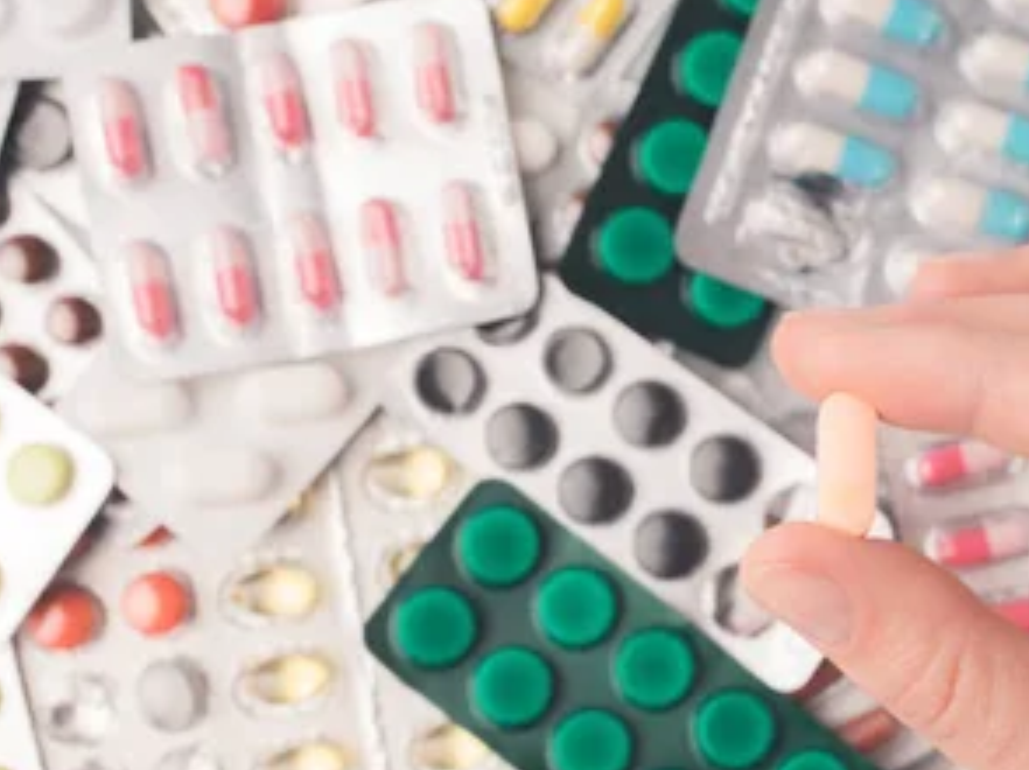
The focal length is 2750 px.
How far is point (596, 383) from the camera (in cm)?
47.7
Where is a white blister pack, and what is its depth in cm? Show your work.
Position in the image: (306, 187)
Edges: (92, 229), (512, 148)
Span in pixels = √((512 - 92)² + (229 - 148)²) = 428 px
True span ≈ 7.4 cm
Distance = focal length · true span / span in pixels = 2750 · 7.4 / 428 = 47.5 cm
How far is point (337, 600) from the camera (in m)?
0.478
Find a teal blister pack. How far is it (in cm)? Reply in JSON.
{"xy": [628, 715], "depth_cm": 47.2}
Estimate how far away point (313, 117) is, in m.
0.474
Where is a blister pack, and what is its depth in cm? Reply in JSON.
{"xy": [680, 134], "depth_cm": 47.7}
